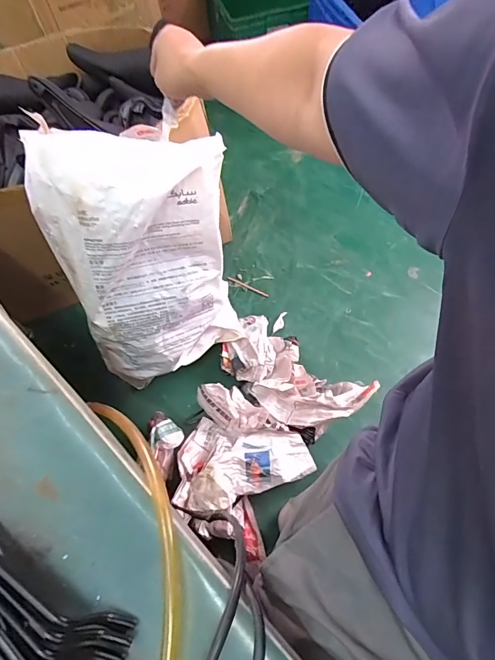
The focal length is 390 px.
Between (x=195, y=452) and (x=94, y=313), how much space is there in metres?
0.440

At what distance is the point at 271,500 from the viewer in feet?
3.310

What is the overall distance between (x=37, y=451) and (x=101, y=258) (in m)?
0.486

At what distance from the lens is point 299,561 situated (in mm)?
399

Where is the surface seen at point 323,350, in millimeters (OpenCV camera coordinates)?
(235, 63, 1196)

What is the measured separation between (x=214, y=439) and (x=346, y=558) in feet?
2.304

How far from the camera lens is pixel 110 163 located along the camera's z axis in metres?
0.694

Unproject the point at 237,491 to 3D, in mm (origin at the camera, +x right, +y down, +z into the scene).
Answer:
(-25, 400, 962)

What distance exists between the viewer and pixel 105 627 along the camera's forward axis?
28.7 cm

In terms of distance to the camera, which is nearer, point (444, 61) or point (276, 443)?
point (444, 61)

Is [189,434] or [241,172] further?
[241,172]

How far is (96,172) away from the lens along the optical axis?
2.259ft

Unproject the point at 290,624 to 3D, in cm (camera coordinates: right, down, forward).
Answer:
(4.2, 28.6, 37.7)

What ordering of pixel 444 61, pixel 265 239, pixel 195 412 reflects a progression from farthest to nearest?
pixel 265 239
pixel 195 412
pixel 444 61

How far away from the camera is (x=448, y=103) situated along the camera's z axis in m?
0.162

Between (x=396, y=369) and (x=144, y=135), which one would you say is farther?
(x=396, y=369)

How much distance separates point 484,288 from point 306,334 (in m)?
1.050

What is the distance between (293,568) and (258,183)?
1369 mm

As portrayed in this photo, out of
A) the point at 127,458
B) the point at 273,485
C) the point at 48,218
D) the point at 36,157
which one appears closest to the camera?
the point at 127,458

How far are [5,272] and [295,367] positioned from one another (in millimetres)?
842

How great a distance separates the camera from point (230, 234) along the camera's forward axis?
54.29 inches

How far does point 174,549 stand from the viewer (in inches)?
12.39

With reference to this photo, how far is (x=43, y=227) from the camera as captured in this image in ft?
2.510
